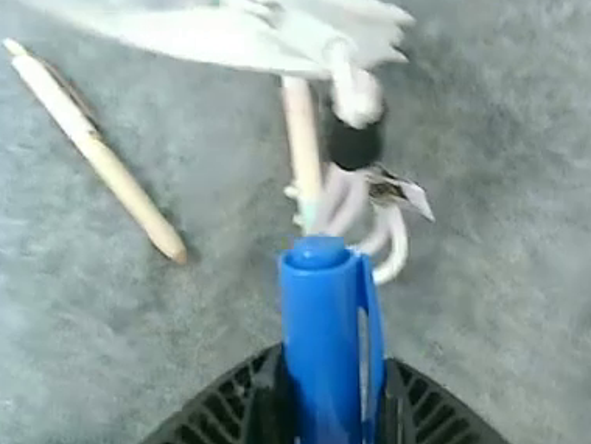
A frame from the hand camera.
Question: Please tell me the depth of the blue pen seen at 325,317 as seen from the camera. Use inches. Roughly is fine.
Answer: 5 in or so.

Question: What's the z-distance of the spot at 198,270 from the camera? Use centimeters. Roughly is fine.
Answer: Looks like 33 cm.

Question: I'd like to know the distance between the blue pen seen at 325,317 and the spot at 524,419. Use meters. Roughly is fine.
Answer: They're about 0.20 m apart.

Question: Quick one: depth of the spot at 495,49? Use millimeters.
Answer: 342 mm, roughly.

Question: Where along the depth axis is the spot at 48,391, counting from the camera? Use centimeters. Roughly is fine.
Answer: The camera is 32 cm from the spot at 48,391.

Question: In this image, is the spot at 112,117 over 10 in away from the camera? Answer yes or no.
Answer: yes

